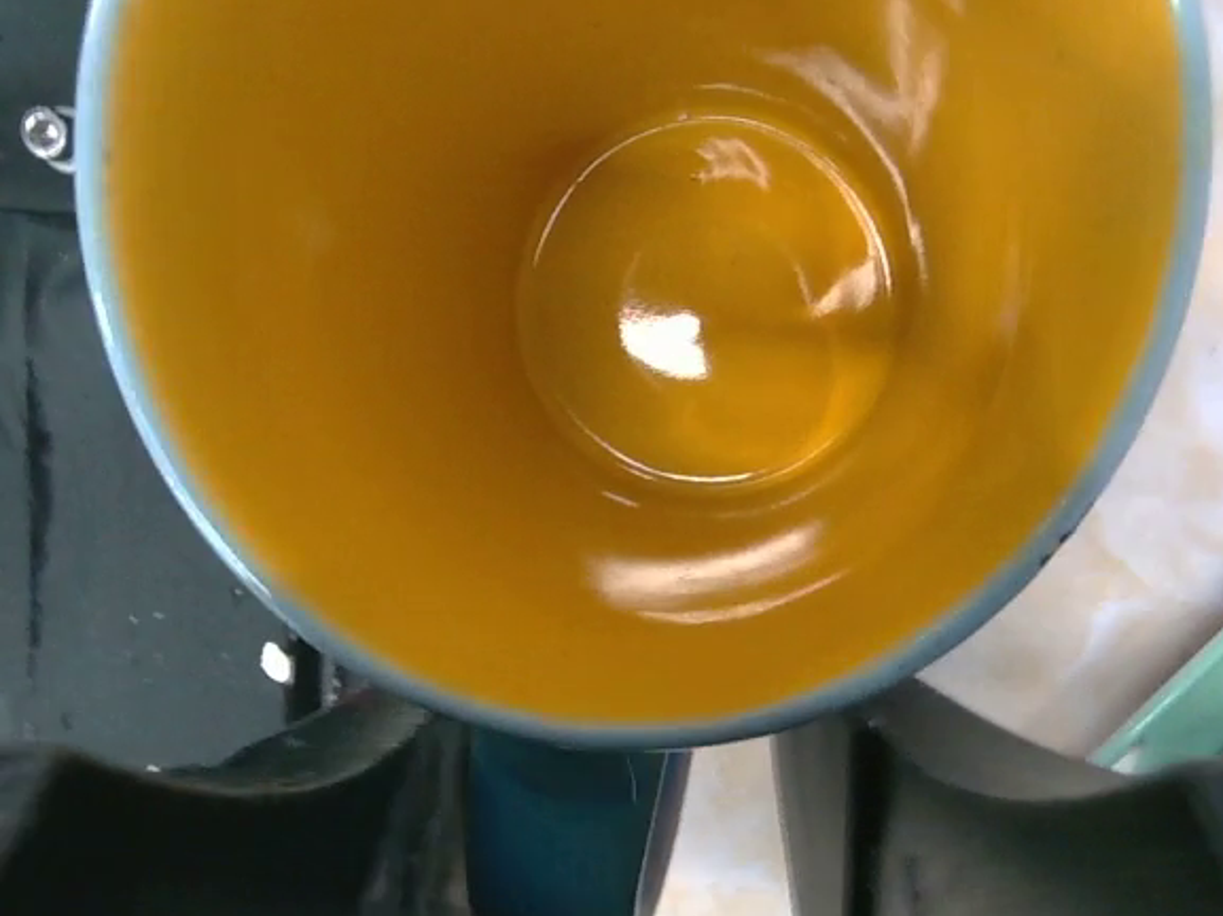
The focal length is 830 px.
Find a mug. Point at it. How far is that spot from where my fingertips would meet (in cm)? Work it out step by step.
Where the fingertips would meet: pixel (657, 595), depth ≈ 14.9 cm
Mug: pixel (639, 353), depth ≈ 14.3 cm
Ahead = object depth - fingertip depth = 14.3 - 14.9 = -0.6 cm
Right of the fingertips ≈ -0.3 cm
Down from the fingertips ≈ -4.2 cm
Straight-line distance = √(ahead² + right² + down²) = √((-0.6)² + (-0.3)² + (-4.2)²) = 4.3 cm
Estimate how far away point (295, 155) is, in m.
0.084
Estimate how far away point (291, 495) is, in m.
0.074
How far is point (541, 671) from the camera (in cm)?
7.2
